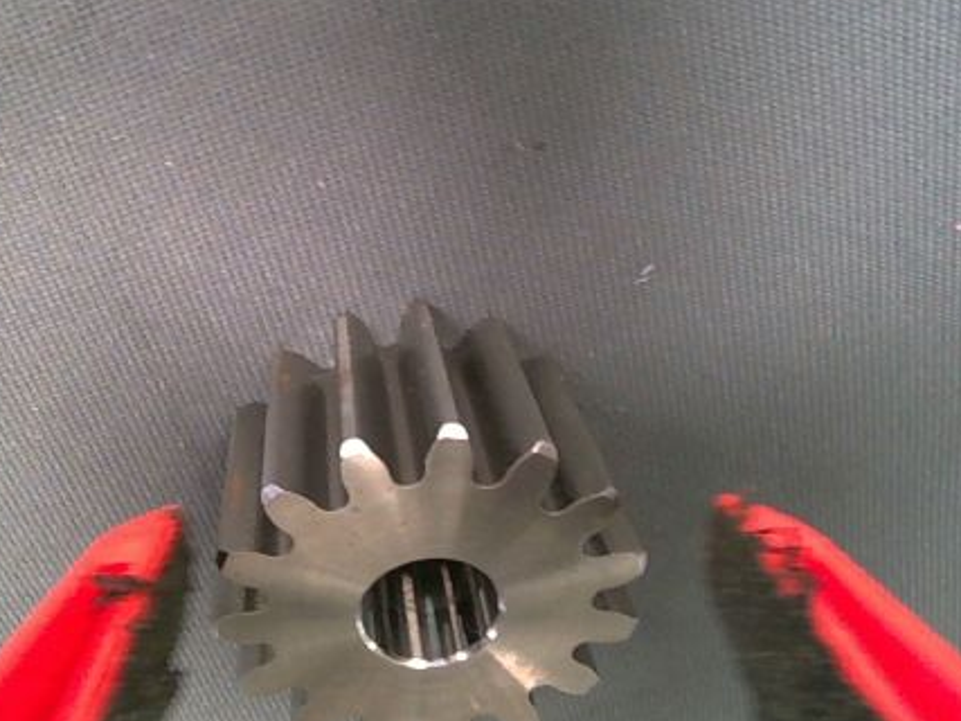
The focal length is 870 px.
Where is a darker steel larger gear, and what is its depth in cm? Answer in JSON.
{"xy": [428, 532], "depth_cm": 8.6}
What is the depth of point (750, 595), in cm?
8.2
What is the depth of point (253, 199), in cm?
10.7
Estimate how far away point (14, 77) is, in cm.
9.9
